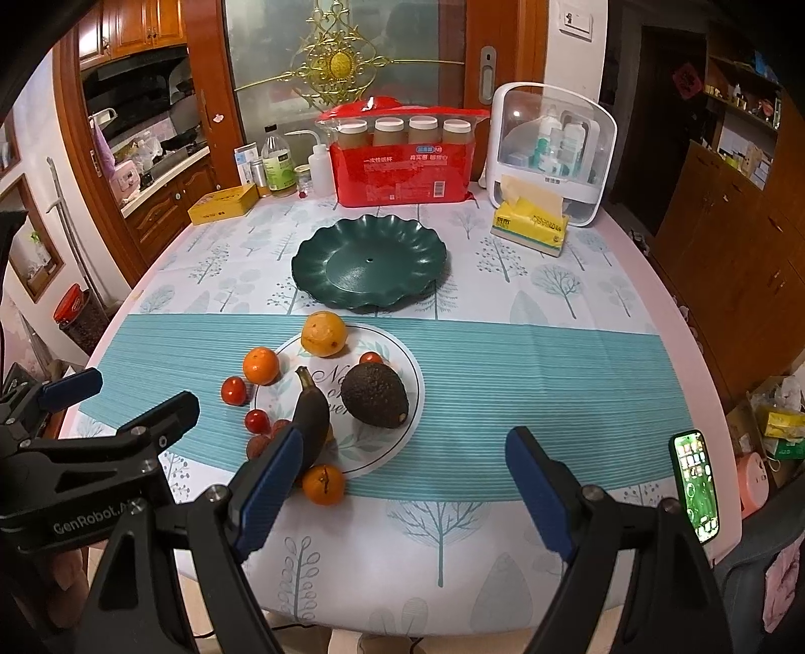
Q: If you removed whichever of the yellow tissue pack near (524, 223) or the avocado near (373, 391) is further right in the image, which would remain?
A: the avocado
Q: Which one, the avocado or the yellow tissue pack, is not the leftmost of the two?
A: the yellow tissue pack
